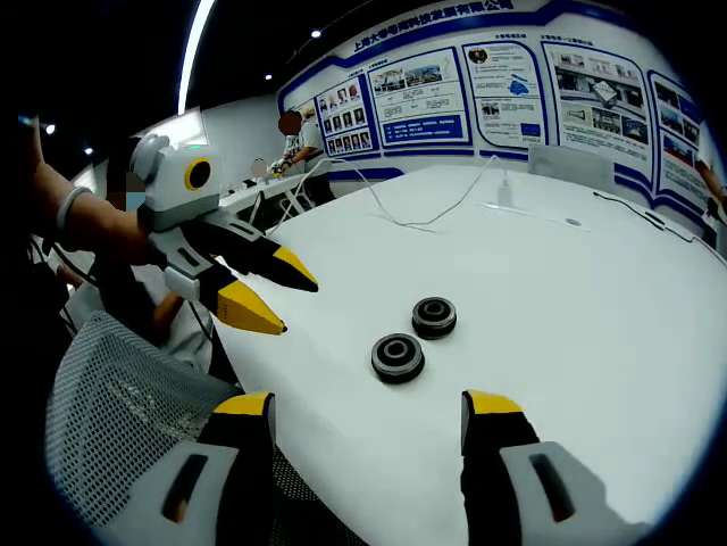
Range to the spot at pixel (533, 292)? About 23.5 centimeters.
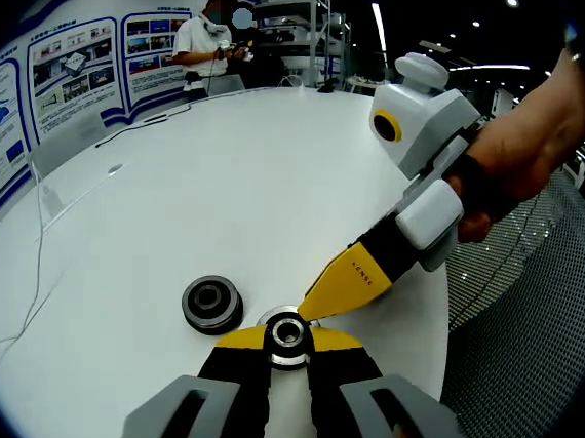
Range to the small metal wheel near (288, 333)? About 12.2 centimeters.
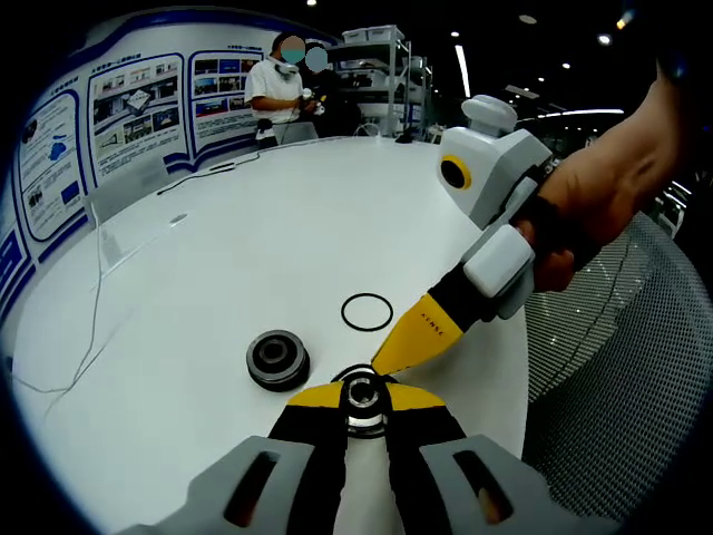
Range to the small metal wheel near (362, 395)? About 12.5 centimeters.
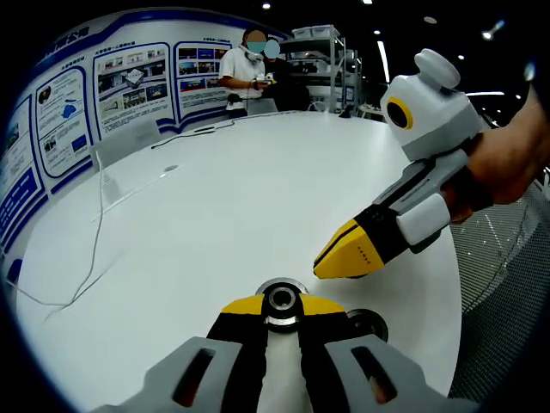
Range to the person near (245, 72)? About 118.8 centimeters.
